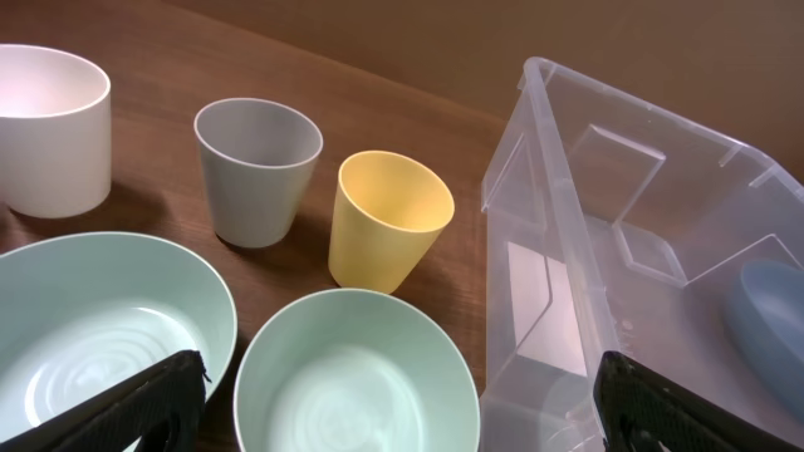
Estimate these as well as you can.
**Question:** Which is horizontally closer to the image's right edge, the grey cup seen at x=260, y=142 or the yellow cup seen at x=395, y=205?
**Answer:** the yellow cup

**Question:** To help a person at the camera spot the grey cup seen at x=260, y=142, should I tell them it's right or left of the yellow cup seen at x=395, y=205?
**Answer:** left

